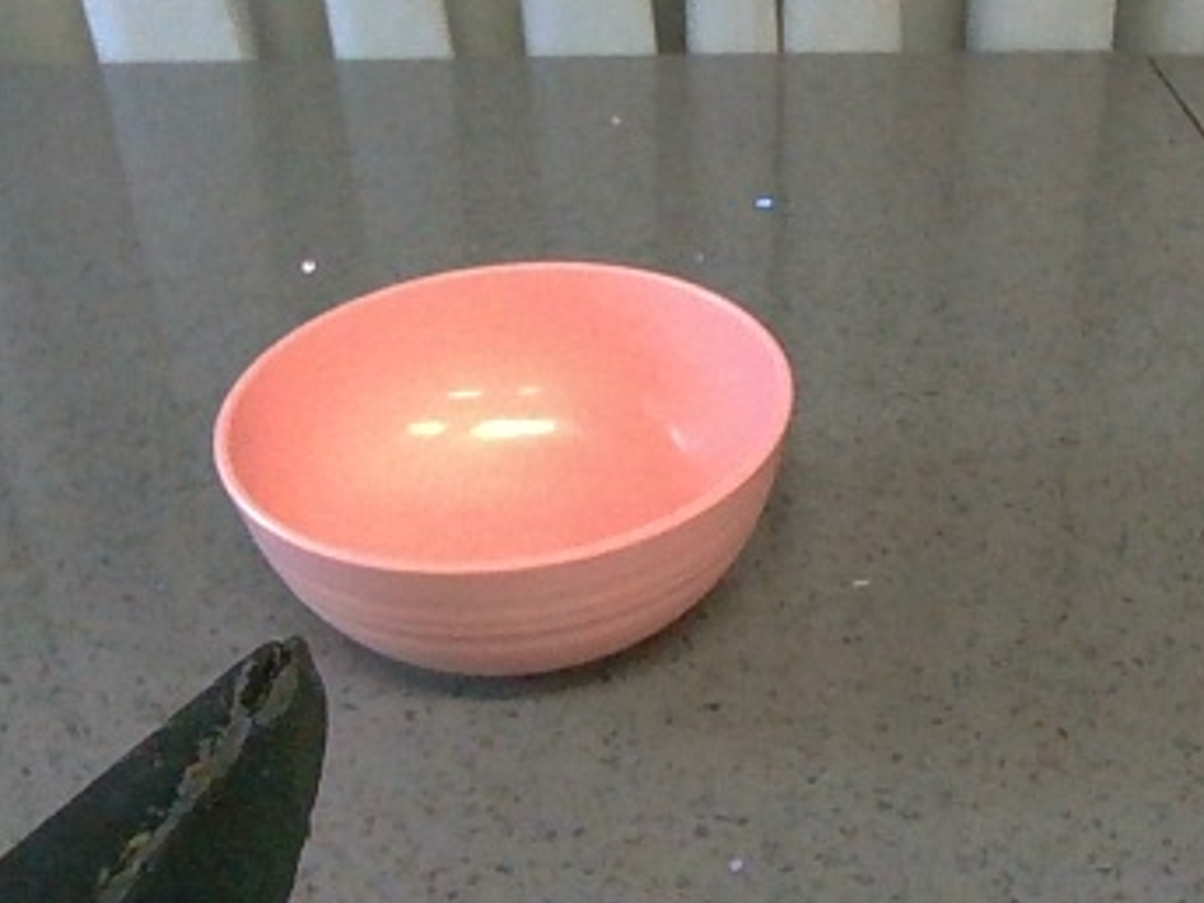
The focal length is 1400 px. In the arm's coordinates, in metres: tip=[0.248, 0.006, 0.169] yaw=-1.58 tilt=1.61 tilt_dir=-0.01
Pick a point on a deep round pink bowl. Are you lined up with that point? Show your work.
Deep round pink bowl: at (502, 453)
Where the gripper would land if it went straight down: below the image
Offset right in the image ≈ -0.076 m
Offset up in the image ≈ 0.252 m
Image right, in the arm's axes = (cos(yaw), sin(yaw)) = (cos(-1.58), sin(-1.58)) = (-0.009, -1.000)
Image up, in the arm's axes = (-sin(yaw), cos(yaw)) = (1.000, -0.009)
Move = offset right × image right + offset up × image up = -0.076 × (-0.009, -1.000) + 0.252 × (1.000, -0.009) = (0.253, 0.074) m
Target = tip + move = (0.248, 0.006) + (0.253, 0.074) = (0.501, 0.080) m
Distance to move = √(0.253² + 0.074²) = 0.264 m
Lined up (within 0.02 m)? 0.264 ≥ 0.02, so no
